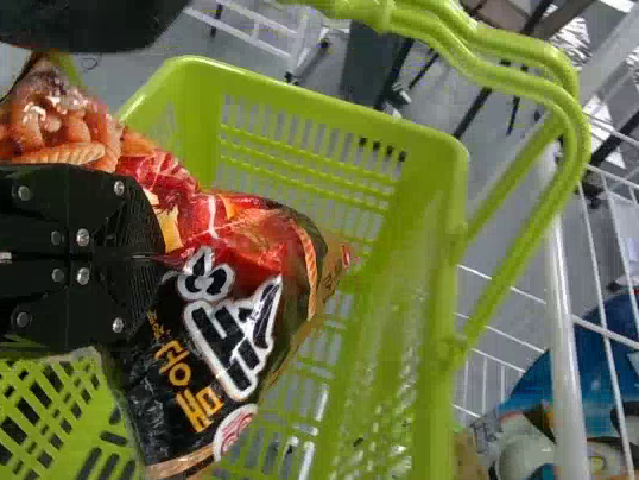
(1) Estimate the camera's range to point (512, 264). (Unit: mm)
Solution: approx. 199 mm
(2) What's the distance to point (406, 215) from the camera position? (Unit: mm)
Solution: approx. 426 mm
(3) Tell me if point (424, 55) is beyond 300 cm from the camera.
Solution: no
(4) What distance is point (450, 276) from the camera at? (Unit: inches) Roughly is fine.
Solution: approx. 11 in
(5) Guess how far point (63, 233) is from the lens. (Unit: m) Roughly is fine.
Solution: approx. 0.12 m
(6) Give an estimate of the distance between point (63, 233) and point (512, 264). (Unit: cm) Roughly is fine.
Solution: approx. 17 cm
